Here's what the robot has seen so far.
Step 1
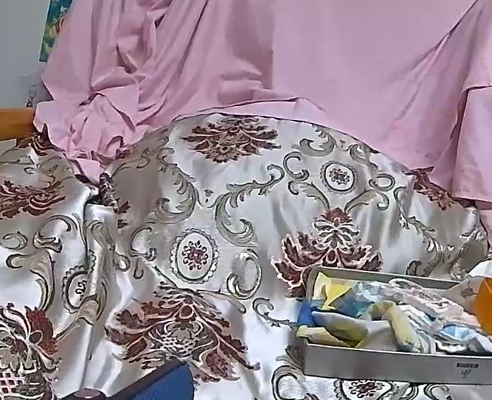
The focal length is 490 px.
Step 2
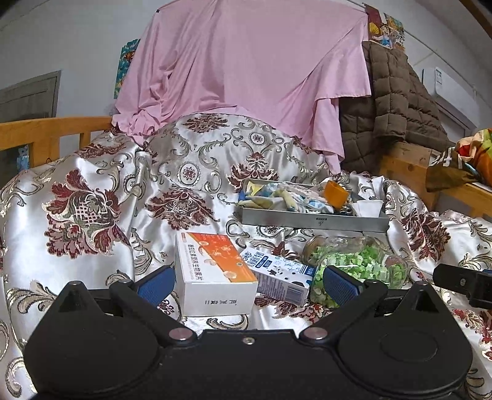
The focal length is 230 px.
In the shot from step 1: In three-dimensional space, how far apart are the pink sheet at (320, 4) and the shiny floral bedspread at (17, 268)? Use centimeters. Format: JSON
{"estimate_cm": 98.2}
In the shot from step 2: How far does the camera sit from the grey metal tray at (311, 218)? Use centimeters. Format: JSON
{"estimate_cm": 46.4}
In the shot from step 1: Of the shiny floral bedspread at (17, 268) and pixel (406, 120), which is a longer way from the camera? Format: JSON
{"estimate": "pixel (406, 120)"}
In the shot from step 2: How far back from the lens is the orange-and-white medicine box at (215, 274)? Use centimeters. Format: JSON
{"estimate_cm": 22.4}
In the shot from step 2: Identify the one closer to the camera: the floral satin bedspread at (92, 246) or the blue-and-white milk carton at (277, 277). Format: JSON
{"estimate": "floral satin bedspread"}
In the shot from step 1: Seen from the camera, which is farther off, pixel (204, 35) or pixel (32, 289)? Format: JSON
{"estimate": "pixel (204, 35)"}
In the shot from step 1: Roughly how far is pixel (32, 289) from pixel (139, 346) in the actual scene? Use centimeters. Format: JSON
{"estimate_cm": 11.9}
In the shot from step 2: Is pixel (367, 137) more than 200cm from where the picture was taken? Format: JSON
{"estimate": false}
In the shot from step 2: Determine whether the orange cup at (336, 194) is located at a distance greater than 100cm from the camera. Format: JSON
{"estimate": false}
